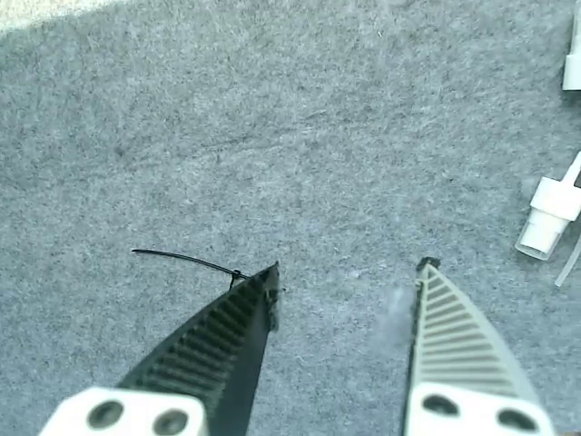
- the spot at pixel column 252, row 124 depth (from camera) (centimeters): 24.7
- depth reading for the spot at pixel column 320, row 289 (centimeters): 26.2
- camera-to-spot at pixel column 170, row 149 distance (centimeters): 26.1
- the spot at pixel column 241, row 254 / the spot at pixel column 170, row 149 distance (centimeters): 8.1
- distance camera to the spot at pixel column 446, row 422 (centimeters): 7.0
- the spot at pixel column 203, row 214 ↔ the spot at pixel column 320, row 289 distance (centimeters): 8.9
